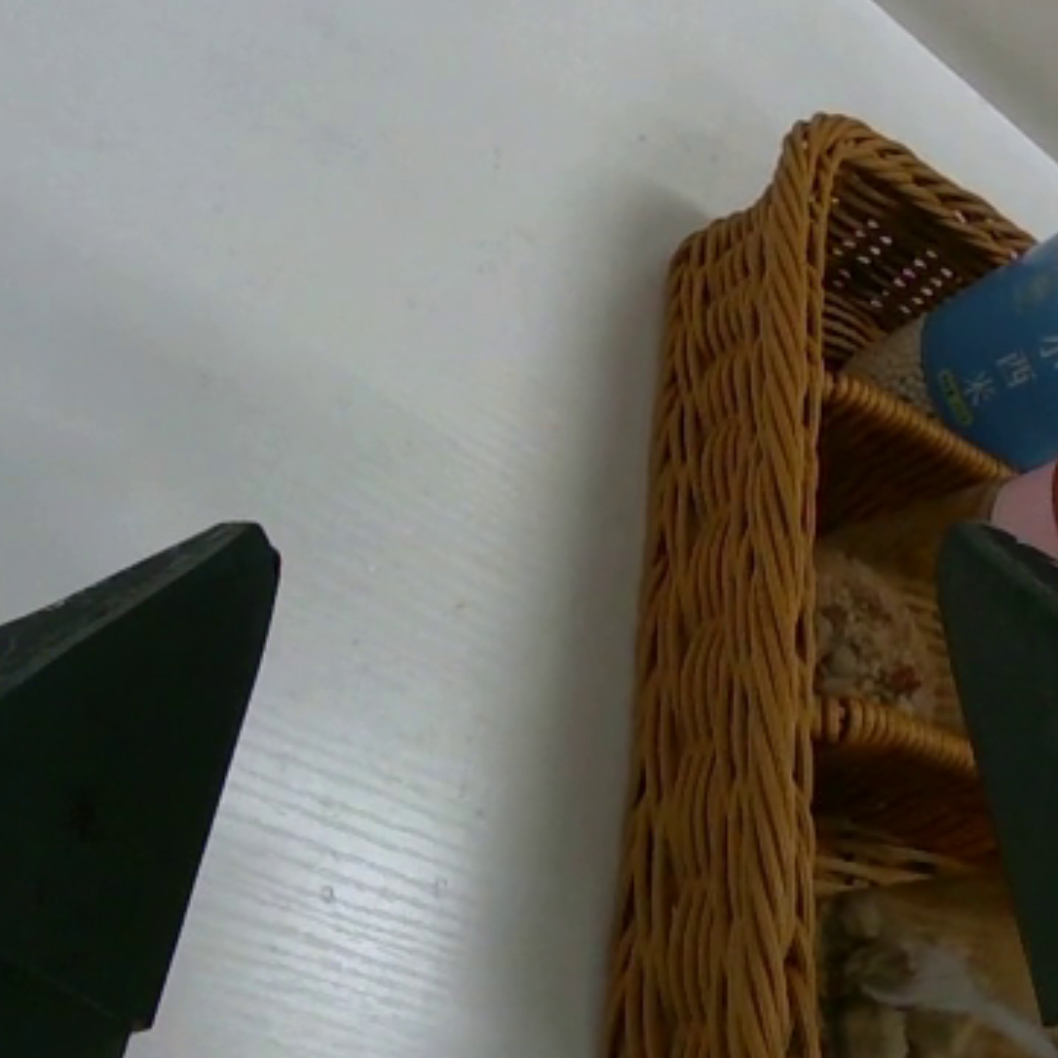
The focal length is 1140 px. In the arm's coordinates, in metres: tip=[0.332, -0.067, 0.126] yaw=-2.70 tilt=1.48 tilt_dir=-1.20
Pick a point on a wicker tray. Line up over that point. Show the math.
Wicker tray: pixel (778, 793)
Where the gripper would land: (269, 755)
Error right in the image ≈ 0.078 m
Error up in the image ≈ -0.008 m
Image right, in the arm's axes = (cos(yaw), sin(yaw)) = (cos(-2.70), sin(-2.70)) = (-0.904, -0.427)
Image up, in the arm's axes = (-sin(yaw), cos(yaw)) = (0.427, -0.904)
Move = error right * image right + error up * image up = 0.078 * (-0.904, -0.427) + (-0.008) * (0.427, -0.904) = (-0.074, -0.026) m
Target = tip + move = (0.332, -0.067) + (-0.074, -0.026) = (0.258, -0.093) m
Length of the move = sqrt((-0.074)^2 + (-0.026)^2) = 0.078 m
Already lined up (within 0.02 m)? 0.078 >= 0.02, so no
